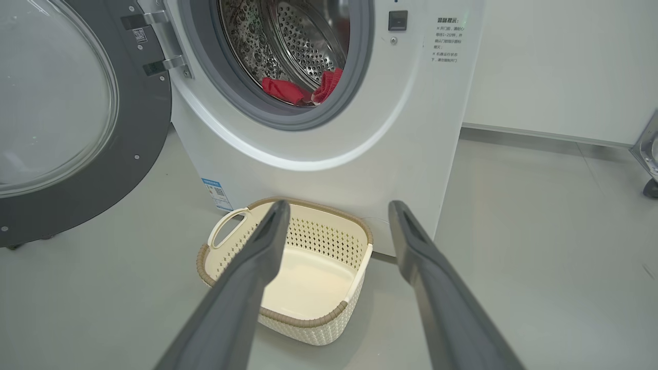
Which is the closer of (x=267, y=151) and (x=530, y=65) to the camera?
(x=267, y=151)

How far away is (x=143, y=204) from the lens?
833 millimetres

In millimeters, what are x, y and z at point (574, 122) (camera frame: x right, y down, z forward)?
(781, -256, 753)

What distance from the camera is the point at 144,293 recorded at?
0.57m

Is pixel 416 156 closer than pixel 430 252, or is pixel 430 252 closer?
pixel 430 252

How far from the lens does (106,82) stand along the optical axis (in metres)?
0.37

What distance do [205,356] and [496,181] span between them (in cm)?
91.5

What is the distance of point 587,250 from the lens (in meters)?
0.55

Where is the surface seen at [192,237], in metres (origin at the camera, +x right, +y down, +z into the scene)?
(-0.379, 0.094, 0.697)

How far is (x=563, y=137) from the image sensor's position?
2.600ft

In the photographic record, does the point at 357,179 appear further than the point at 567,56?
No

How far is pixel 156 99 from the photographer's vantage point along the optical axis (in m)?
0.44

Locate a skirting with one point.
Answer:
(519, 134)

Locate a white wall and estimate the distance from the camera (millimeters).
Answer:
[555,61], 688 millimeters

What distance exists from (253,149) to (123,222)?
572 millimetres

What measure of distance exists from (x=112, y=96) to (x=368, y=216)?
479mm

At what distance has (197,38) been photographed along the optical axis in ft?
1.40

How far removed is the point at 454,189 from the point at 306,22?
25.00 inches

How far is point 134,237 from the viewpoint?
0.71 m
